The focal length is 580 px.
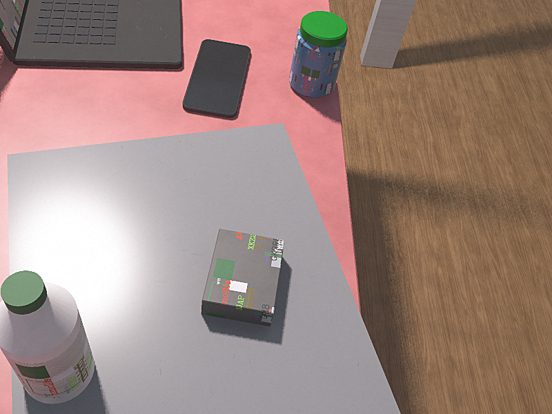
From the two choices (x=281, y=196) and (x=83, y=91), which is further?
(x=83, y=91)

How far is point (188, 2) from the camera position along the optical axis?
0.933m

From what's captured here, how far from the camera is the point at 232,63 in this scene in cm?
84.0

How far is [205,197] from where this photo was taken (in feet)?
2.278

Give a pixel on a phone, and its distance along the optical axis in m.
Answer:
[217, 79], 0.816 m

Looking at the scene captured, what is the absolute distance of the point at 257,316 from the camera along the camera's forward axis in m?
0.587

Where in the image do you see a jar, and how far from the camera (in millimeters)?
(318, 54), 762 millimeters

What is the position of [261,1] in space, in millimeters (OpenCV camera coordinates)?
(-25, -344, 961)

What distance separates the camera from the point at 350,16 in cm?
248.1

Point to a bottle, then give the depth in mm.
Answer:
(44,338), 441 mm

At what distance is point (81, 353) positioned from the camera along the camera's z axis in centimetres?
49.5

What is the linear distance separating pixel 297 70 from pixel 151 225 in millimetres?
307

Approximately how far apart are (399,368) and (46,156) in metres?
1.126

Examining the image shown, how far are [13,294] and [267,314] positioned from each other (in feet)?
0.814

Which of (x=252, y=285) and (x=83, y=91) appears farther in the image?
(x=83, y=91)

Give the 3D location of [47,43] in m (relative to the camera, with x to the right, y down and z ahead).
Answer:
(-0.322, -0.231, 0.812)

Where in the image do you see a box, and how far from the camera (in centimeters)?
(243,277), 59.8 centimeters

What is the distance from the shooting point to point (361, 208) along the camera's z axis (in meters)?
1.834

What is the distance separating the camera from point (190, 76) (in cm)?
81.3

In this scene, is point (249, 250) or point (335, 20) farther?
point (335, 20)

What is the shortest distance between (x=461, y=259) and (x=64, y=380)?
147.1 centimetres
